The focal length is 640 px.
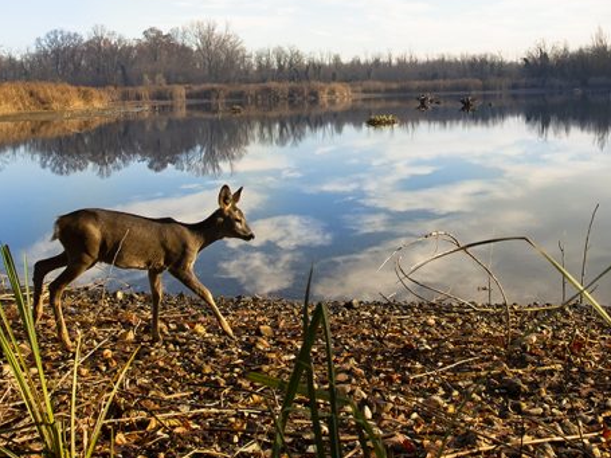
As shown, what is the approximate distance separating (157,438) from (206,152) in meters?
24.5

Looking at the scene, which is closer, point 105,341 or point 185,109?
point 105,341

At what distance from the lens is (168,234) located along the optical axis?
5.59m

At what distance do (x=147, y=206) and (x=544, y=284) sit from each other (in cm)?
942

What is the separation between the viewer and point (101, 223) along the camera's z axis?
5.23 metres

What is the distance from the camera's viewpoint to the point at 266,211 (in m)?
14.7

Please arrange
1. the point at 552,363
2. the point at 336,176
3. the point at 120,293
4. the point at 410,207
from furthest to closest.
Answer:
the point at 336,176, the point at 410,207, the point at 120,293, the point at 552,363

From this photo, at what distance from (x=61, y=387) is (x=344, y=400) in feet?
10.3

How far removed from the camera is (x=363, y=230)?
41.2 ft

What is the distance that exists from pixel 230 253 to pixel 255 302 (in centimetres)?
367

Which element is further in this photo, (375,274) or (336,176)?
(336,176)

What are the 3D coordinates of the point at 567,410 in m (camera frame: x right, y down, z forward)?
(1.55, 1.05, 3.82)

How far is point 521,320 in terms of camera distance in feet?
19.9

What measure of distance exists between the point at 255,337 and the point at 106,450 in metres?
2.44

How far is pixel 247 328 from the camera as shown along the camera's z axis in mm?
6083

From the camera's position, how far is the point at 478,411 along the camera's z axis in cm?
386

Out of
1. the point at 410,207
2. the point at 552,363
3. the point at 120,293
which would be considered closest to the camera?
the point at 552,363

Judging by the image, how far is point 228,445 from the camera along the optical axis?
10.9ft

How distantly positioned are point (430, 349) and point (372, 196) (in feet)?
35.4

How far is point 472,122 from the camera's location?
39.6 metres

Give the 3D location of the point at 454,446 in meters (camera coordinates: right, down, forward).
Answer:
(0.75, 1.04, 3.28)

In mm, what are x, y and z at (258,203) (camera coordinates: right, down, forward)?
(-1044, -672, 15697)

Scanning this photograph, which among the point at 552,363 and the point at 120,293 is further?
the point at 120,293
